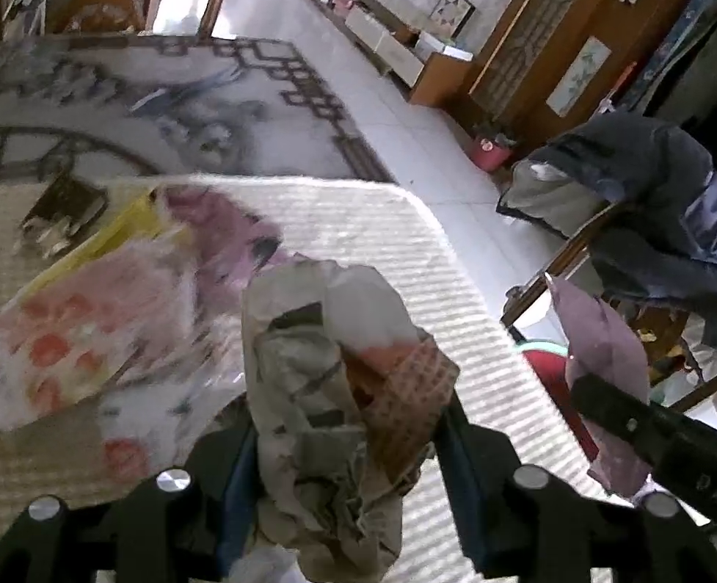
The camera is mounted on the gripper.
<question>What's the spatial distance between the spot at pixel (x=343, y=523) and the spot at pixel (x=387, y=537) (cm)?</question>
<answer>1.5 cm</answer>
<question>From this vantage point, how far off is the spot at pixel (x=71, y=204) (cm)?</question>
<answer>29.7 cm</answer>
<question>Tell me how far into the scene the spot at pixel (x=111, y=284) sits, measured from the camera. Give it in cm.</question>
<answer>20.0 cm</answer>
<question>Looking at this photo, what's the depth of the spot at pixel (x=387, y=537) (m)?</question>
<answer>0.097 m</answer>
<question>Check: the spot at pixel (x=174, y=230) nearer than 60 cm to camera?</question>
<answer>yes</answer>
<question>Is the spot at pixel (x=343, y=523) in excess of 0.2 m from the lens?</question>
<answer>no</answer>
